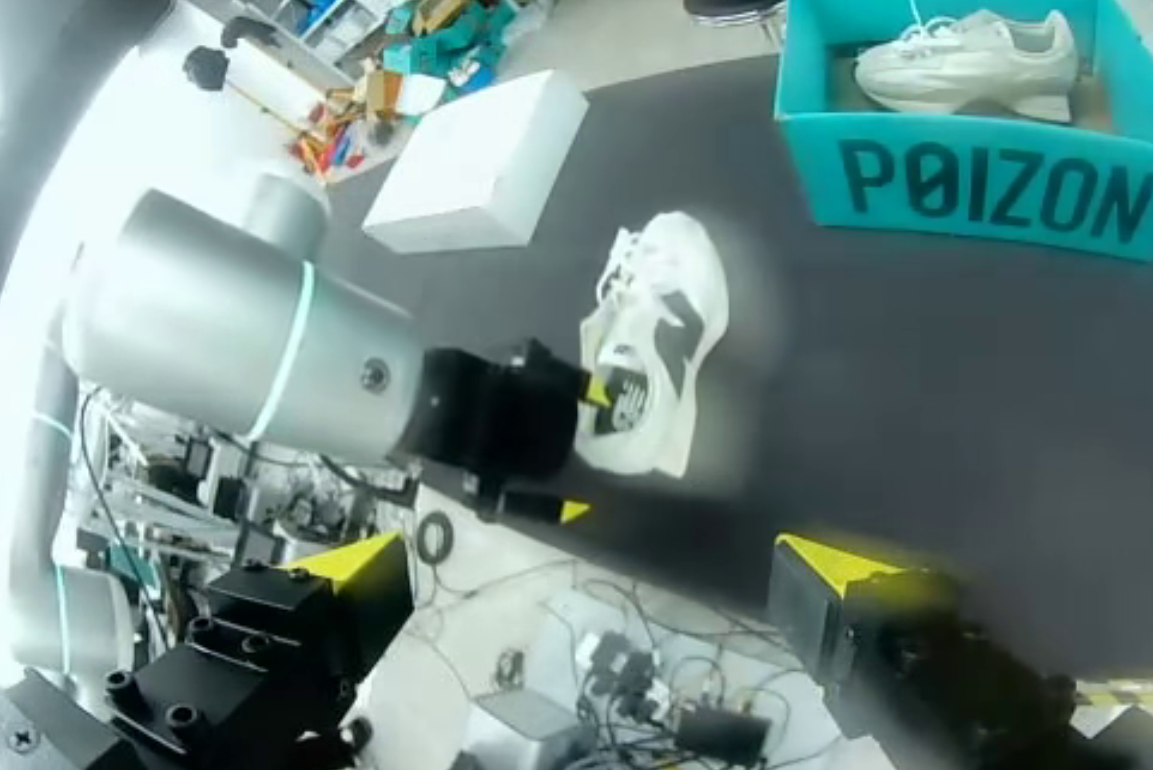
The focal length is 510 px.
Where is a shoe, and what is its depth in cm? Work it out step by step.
Location: (650, 344)
Edge pixels: (580, 323), (705, 359)
Span in the image = √((705 − 580)² + (359 − 323)²) = 130 px
Physical span ≈ 12.7 cm
Depth = focal length × physical span ÷ span in the image = 510 × 12.7 ÷ 130 = 49.8 cm
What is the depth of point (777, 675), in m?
0.878
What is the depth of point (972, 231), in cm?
38.0
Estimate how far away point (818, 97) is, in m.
0.476
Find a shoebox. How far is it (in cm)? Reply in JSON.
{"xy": [998, 176], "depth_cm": 30.2}
